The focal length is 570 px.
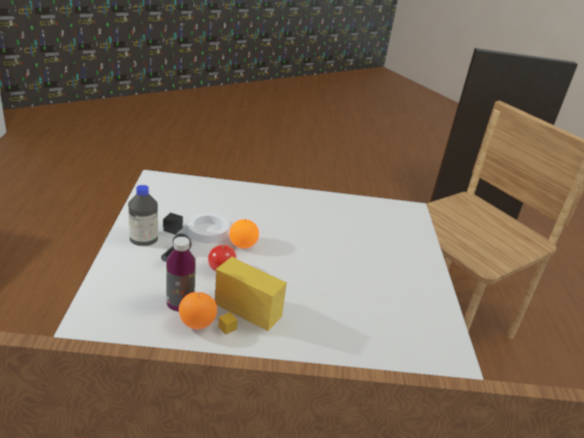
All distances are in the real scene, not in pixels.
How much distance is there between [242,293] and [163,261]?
246 mm

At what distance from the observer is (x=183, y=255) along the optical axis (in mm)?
1153

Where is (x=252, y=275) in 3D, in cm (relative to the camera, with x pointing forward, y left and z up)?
(118.9, 8.3, -11.9)

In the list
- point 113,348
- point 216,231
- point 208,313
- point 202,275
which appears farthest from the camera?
point 216,231

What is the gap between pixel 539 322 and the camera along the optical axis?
2.365 m

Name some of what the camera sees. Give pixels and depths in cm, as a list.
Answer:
- block [172,223]: 143.2 cm
- box [249,293]: 117.3 cm
- bottle [180,274]: 116.0 cm

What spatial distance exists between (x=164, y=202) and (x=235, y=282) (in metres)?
0.488

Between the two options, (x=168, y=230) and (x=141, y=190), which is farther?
(x=168, y=230)

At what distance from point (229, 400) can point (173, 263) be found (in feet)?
1.669

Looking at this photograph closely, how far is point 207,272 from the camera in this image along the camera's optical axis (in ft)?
4.384

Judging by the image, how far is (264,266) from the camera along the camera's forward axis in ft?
4.530

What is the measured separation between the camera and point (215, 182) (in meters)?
1.692

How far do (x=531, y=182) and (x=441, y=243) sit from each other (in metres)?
0.423

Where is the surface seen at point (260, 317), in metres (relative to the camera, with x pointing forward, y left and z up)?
(1.188, 0.066, -0.206)

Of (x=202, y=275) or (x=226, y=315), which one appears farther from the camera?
(x=202, y=275)

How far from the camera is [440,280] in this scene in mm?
1416

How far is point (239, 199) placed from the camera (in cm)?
162.8

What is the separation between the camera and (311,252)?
1.452m
